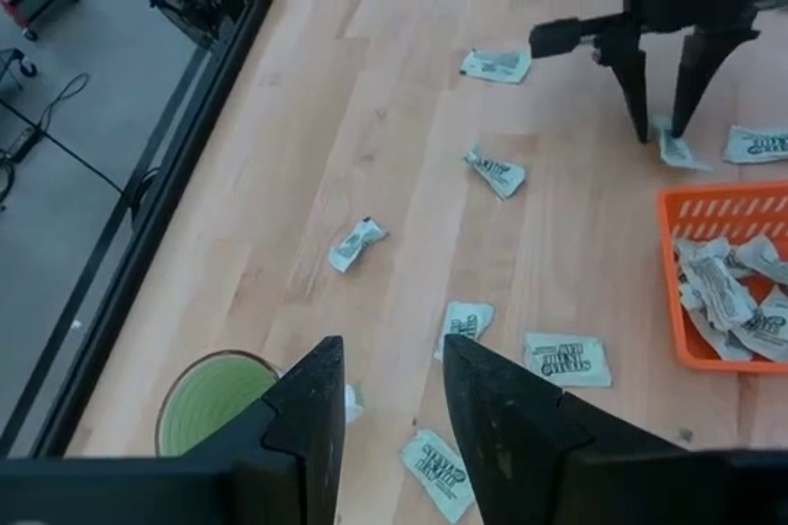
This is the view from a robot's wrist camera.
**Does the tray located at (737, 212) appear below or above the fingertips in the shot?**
Above.

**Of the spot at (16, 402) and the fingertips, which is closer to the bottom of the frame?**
The spot at (16, 402).

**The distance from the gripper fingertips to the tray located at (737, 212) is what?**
302 millimetres.

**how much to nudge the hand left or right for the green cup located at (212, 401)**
Left: 90 millimetres.

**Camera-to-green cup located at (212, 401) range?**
278 millimetres.

